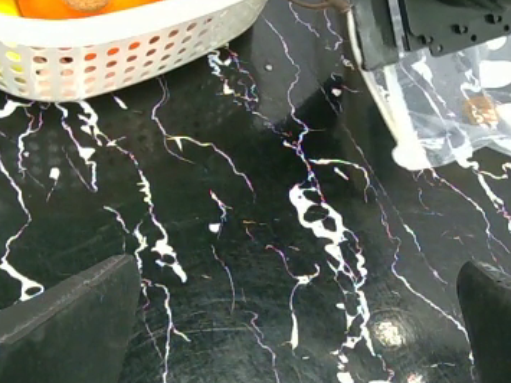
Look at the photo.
- If x were measured leftward from the right edge, which of the white basket at (88, 56) and the image centre would have the higher x, the object or the centre?
- The object.
- Suppose the white basket at (88, 56) gets nudged to the right in the picture; would it end up more centred?
- Yes.
